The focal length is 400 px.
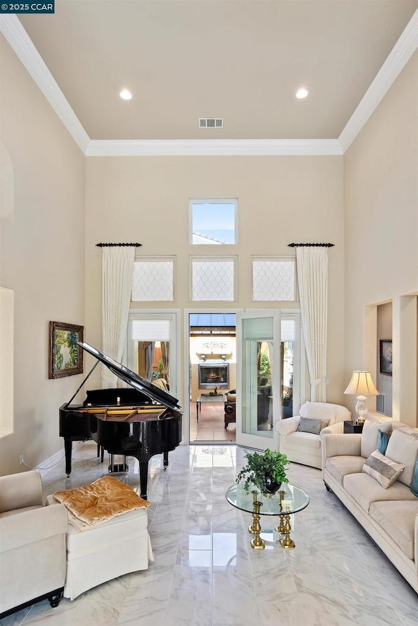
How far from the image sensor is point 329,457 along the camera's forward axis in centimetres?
473

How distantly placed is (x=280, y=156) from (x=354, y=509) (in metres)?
5.85

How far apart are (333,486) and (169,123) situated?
5861mm

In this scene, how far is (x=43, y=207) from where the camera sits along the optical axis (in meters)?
5.42

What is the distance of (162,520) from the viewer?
13.6 ft

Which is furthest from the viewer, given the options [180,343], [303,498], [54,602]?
[180,343]

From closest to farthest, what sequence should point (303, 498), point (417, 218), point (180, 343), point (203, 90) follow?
point (303, 498), point (417, 218), point (203, 90), point (180, 343)

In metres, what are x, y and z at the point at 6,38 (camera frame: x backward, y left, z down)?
(-4.39, 2.25, -3.05)

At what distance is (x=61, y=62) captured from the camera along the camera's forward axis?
200 inches

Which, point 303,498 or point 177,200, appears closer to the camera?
point 303,498

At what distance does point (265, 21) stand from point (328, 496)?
18.0ft

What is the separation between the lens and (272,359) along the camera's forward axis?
670cm

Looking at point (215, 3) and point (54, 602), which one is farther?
point (215, 3)

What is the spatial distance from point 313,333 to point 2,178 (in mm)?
5258

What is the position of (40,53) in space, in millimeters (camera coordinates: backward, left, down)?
(-4926, 2097, -3225)

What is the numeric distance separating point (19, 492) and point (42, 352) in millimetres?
2388

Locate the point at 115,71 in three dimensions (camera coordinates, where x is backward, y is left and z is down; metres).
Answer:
(-5.25, 1.23, -3.20)

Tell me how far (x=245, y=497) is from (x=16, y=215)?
13.1 ft

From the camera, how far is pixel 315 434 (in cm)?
604

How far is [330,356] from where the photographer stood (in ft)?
23.3

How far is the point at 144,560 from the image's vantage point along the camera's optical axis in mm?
3172

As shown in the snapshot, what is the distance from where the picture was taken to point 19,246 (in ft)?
15.5

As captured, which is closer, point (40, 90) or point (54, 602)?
point (54, 602)
